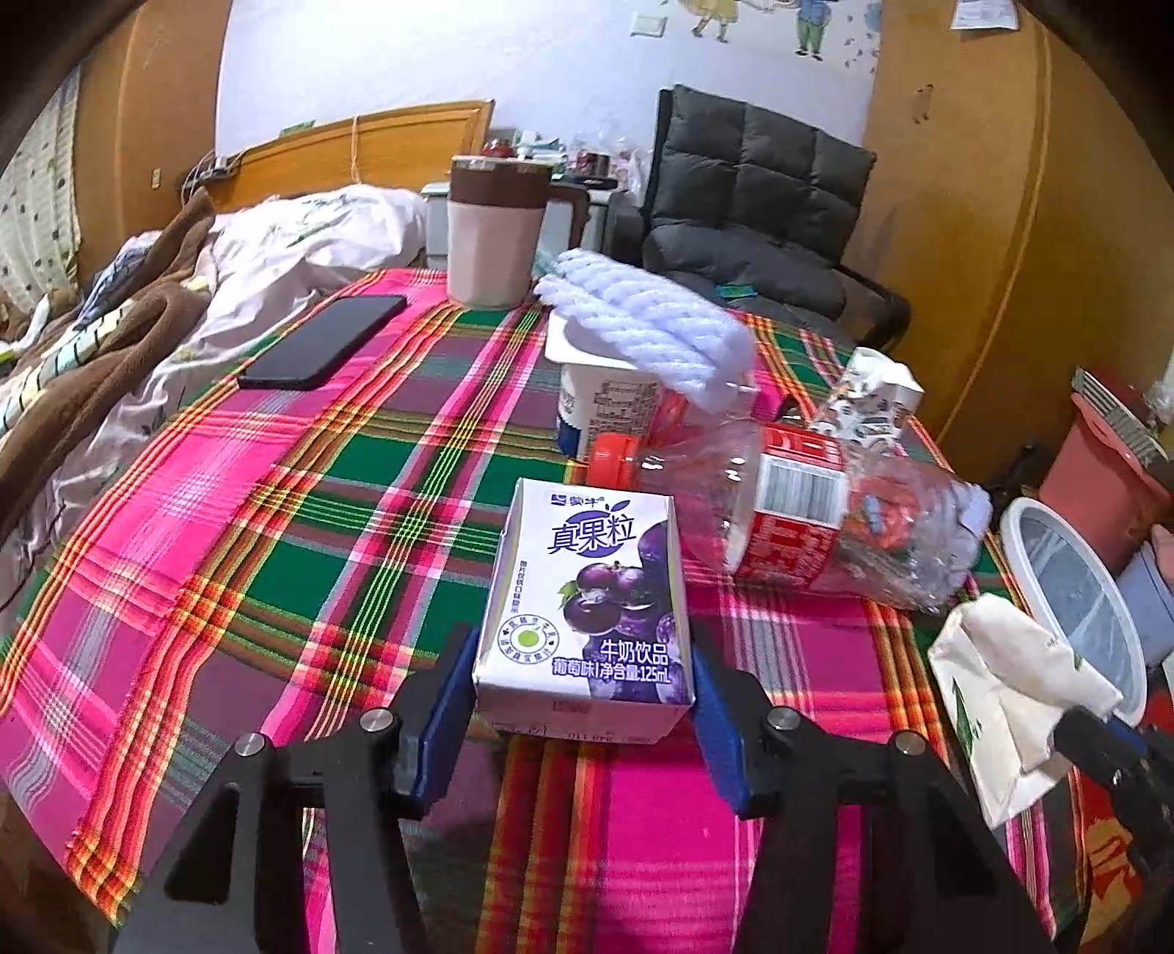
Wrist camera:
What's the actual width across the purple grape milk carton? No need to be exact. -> 5 cm
